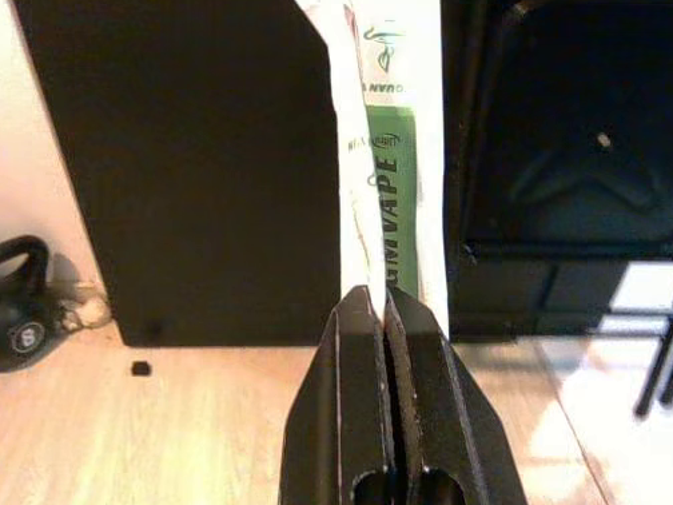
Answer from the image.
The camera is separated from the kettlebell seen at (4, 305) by 96.1 centimetres.
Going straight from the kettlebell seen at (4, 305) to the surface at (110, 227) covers 29.2 centimetres.
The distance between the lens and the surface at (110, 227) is 84.5 centimetres.
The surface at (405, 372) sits 7.9 centimetres from the camera.
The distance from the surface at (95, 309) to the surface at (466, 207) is 73.6 centimetres.
